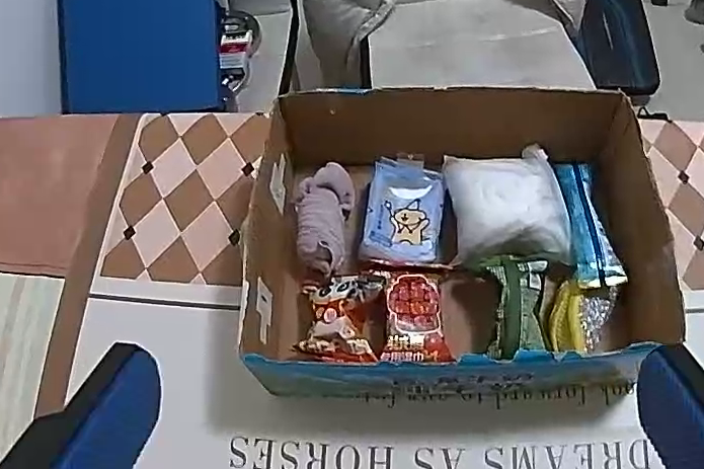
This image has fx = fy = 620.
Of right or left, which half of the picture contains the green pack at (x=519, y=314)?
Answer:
Right
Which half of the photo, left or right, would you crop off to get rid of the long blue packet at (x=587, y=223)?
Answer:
Right
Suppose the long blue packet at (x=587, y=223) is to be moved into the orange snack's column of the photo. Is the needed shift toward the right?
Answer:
No
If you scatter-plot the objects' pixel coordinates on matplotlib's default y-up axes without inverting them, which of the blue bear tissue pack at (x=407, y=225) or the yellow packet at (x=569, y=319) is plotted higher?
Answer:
The yellow packet
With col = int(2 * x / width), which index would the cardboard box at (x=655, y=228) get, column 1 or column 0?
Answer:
Column 1
